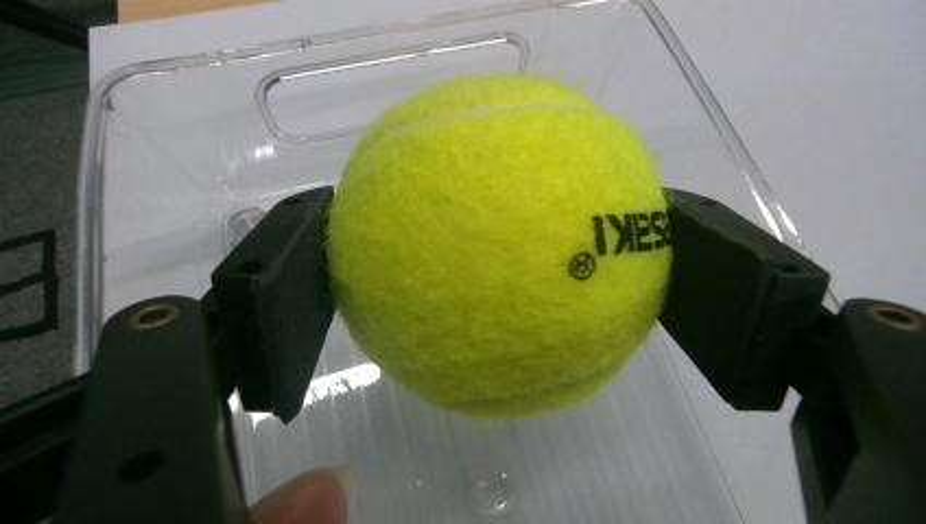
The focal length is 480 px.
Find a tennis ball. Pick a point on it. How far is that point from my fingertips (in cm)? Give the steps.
Where the fingertips would meet: at (483, 241), depth ~ 10.8 cm
Tennis ball: at (499, 252), depth ~ 7.8 cm
Forward = object depth - fingertip depth = 7.8 - 10.8 = -3.0 cm
Right of the fingertips ~ 0.1 cm
Down from the fingertips ~ 0.3 cm
Straight-line distance = sqrt(forward**2 + right**2 + down**2) = sqrt((-3.0)**2 + 0.1**2 + 0.3**2) = 3.0 cm
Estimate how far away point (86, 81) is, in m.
1.017
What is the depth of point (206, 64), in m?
0.127
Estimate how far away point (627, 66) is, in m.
0.163
